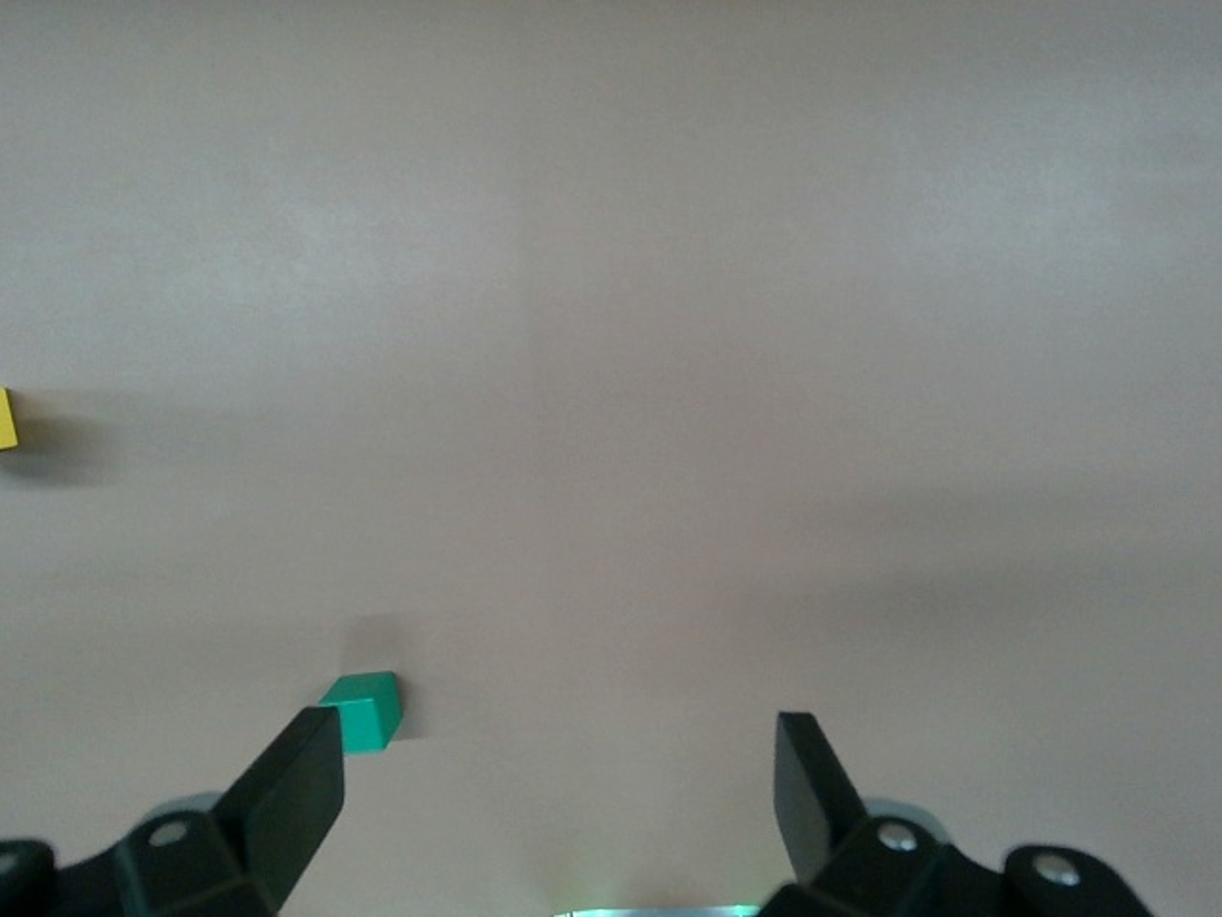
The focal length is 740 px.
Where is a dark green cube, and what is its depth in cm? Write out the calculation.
Location: (363, 711)
Edge pixels: (356, 674), (367, 753)
Span in pixels = √((367 - 356)² + (753 - 674)²) = 80 px
Actual span ≈ 6.7 cm
Depth = focal length × actual span / span in pixels = 740 × 6.7 / 80 = 62.0 cm
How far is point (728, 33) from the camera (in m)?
0.554
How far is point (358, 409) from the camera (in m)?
0.607
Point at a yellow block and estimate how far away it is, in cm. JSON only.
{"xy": [6, 417], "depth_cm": 60.5}
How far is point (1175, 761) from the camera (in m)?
0.651
